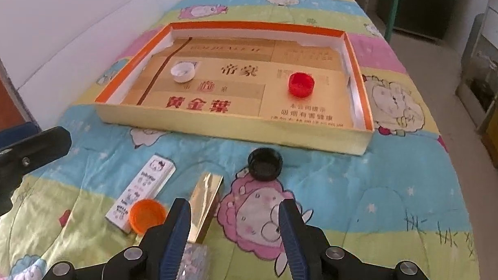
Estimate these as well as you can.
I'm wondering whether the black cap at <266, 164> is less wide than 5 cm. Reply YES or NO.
YES
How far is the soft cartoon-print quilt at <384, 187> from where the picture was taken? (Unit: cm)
19.9 cm.
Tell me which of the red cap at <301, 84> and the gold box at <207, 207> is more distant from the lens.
The more distant is the red cap.
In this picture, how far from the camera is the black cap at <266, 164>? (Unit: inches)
The camera is 8.5 in from the black cap at <266, 164>.
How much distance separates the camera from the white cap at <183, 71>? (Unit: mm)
316 mm, roughly.
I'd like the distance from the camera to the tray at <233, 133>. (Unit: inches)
I'd say 9.5 in.
